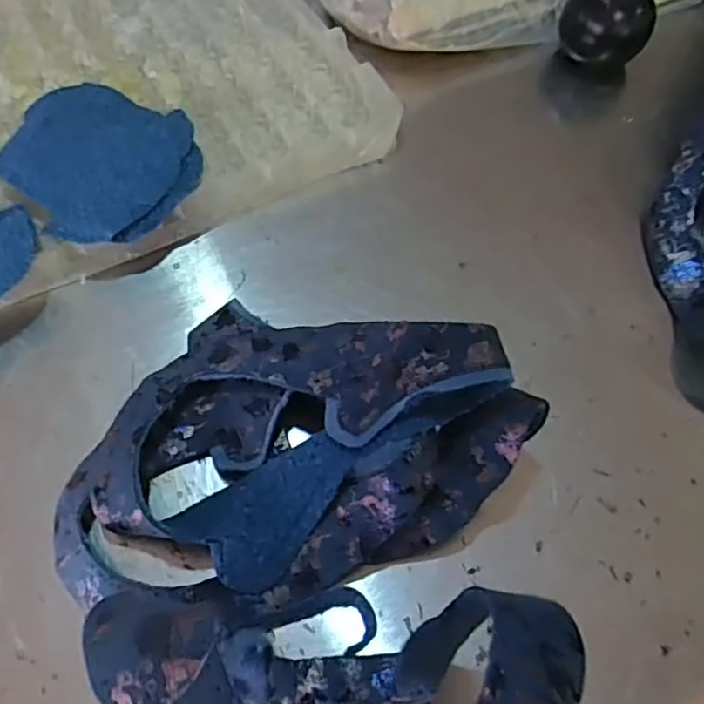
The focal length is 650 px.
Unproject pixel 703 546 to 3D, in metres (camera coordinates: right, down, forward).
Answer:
(0.221, 0.123, 0.421)

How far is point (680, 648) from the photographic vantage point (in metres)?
0.391

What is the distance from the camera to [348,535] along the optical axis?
1.288ft

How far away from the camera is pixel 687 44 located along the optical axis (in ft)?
2.375

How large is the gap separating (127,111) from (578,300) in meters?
0.408

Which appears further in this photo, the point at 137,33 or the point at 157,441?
the point at 137,33

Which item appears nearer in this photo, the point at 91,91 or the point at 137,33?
the point at 91,91

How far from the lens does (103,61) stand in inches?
24.38

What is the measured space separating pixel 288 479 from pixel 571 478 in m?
0.189

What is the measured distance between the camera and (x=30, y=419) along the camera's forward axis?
0.444 meters

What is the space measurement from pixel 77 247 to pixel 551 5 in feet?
1.705

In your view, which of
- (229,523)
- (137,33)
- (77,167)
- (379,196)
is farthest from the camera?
(137,33)

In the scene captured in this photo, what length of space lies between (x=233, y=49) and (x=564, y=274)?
38.1cm

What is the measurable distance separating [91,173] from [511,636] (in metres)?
0.447

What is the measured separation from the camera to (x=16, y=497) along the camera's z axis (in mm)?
415

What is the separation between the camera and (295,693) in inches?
14.28

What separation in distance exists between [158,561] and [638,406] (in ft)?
1.132

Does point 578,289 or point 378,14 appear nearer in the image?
point 578,289

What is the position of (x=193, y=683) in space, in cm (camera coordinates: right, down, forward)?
(-5.3, 11.1, 21.5)

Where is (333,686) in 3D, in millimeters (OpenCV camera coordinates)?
(-12, 190, 368)

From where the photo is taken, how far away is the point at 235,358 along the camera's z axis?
1.434 ft

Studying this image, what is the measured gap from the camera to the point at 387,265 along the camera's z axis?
0.525 m

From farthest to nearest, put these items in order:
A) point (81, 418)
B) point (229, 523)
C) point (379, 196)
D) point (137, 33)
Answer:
1. point (137, 33)
2. point (379, 196)
3. point (81, 418)
4. point (229, 523)
